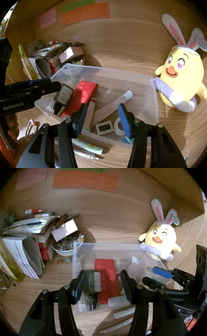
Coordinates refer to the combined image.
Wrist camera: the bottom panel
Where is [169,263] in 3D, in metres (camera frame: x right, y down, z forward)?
(0.352, 0.061, 0.310)

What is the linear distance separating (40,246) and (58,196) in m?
0.164

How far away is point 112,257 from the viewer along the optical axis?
0.258 meters

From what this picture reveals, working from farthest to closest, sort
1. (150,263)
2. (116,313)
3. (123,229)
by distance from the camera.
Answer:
(123,229)
(150,263)
(116,313)

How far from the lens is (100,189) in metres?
0.197

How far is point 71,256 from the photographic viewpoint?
24.1 cm

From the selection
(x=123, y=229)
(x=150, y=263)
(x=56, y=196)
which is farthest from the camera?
(x=123, y=229)

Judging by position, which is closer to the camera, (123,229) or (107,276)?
(107,276)

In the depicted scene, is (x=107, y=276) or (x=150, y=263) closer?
(x=107, y=276)

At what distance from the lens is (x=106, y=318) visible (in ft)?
0.443

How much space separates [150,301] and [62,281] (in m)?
0.203

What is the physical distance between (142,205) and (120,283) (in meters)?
0.311

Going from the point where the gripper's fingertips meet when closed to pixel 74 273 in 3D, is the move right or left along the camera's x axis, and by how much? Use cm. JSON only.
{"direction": "left", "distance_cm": 5.1}

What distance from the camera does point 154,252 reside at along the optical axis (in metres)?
0.261

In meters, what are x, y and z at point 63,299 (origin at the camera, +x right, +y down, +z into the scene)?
(-0.037, 0.044, 0.057)

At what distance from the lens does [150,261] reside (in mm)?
252

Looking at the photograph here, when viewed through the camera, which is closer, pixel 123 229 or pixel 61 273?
pixel 61 273

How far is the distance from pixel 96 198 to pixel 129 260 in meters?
0.250

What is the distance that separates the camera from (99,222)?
282 mm

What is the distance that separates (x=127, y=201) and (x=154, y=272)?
25.6cm

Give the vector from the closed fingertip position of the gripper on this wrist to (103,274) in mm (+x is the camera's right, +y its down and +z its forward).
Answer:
(1, 25, 71)

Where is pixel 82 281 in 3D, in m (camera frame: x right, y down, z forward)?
(-0.027, 0.039, 0.095)

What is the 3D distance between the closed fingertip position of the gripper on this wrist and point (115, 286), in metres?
0.087

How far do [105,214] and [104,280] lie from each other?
8.71 inches

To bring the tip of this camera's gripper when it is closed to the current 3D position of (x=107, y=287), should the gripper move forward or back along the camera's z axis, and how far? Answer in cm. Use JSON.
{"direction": "forward", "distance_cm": 5.4}

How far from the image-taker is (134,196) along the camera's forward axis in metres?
0.231

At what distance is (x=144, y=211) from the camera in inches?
11.11
